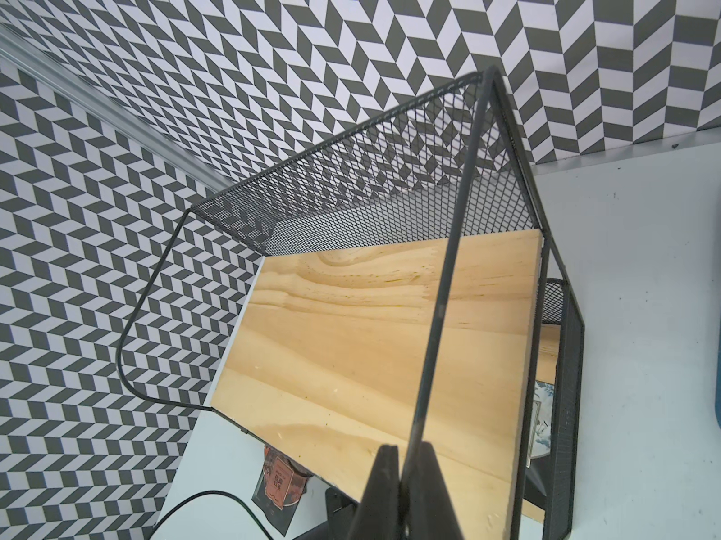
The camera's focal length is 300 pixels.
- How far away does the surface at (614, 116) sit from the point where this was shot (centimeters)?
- 30 centimetres
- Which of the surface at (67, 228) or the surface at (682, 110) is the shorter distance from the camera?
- the surface at (682, 110)
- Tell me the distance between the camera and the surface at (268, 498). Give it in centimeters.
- 43 centimetres
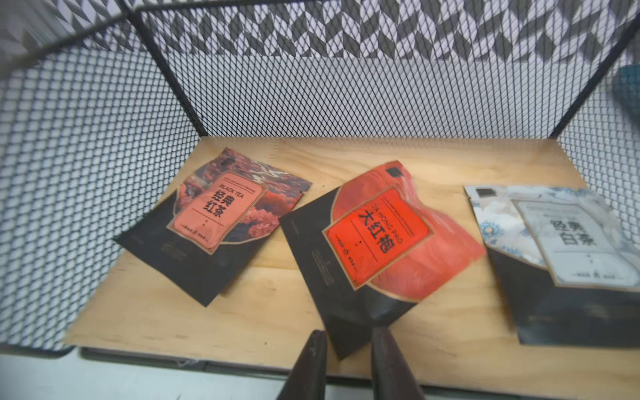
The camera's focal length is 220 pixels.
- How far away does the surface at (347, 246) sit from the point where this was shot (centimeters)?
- 14 centimetres
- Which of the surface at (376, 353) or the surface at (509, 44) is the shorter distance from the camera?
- the surface at (376, 353)
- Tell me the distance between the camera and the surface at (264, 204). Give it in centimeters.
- 15 centimetres
